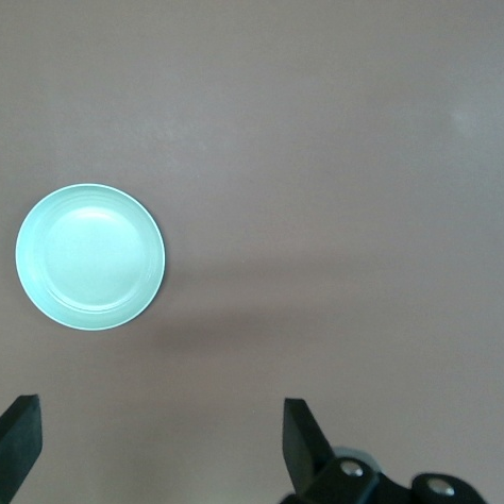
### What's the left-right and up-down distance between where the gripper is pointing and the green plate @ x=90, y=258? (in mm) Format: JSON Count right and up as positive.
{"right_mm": -126, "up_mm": 10}

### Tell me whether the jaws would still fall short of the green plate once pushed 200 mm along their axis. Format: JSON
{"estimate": true}

